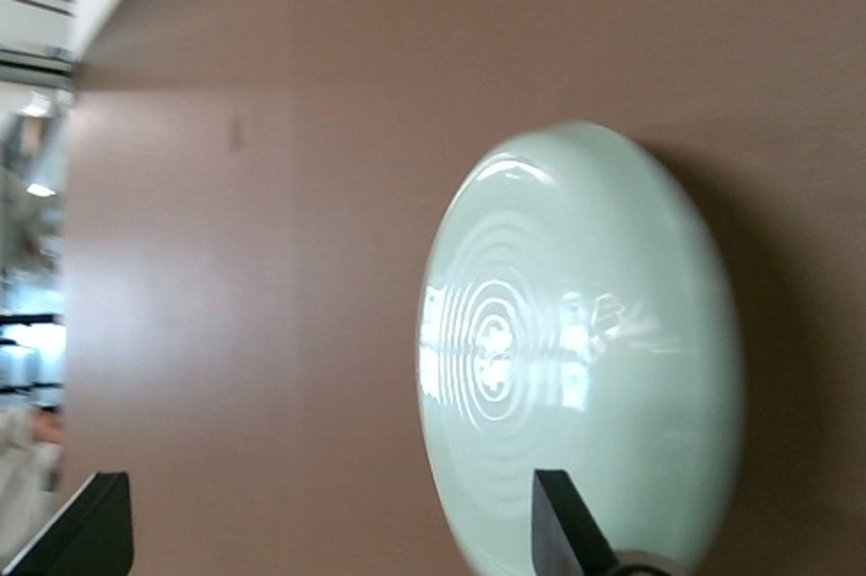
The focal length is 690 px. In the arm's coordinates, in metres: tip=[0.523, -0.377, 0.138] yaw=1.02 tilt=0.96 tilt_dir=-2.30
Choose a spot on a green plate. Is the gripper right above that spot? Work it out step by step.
Green plate: pixel (584, 359)
Going straight down, the gripper lands at: (598, 423)
Gap right in the image ≈ -0.005 m
Gap up in the image ≈ 0.020 m
Image right, in the arm's axes = (cos(yaw), sin(yaw)) = (cos(1.02), sin(1.02)) = (0.523, 0.852)
Image up, in the arm's axes = (-sin(yaw), cos(yaw)) = (-0.852, 0.523)
Move = gap right · image right + gap up · image up = -0.005 · (0.523, 0.852) + 0.020 · (-0.852, 0.523) = (-0.020, 0.006) m
Goal = tip + move = (0.523, -0.377) + (-0.020, 0.006) = (0.503, -0.371) m
Length of the move = √((-0.020)² + 0.006²) = 0.021 m
Lined up (within 0.02 m)? 0.021 ≥ 0.02, so no
